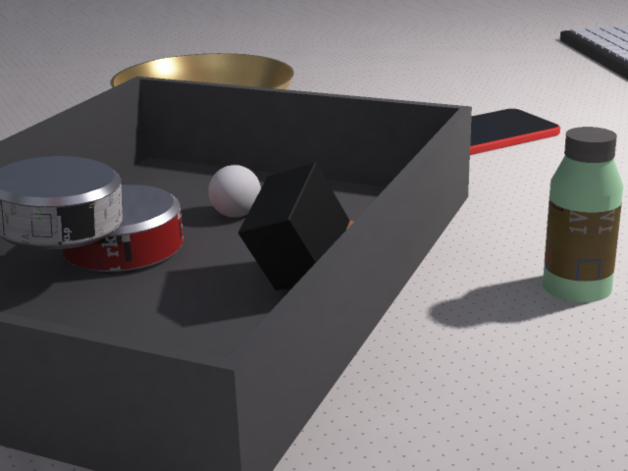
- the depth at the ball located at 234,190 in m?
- About 0.725 m from the camera.
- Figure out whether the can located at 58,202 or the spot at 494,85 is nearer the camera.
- The closer one is the can located at 58,202.
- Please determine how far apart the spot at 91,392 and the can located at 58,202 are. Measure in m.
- About 0.180 m apart.
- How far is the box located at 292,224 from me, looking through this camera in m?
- Approximately 0.592 m.
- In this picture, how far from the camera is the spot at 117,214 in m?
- Depth: 0.636 m.
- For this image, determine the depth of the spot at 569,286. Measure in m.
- It's 0.615 m away.
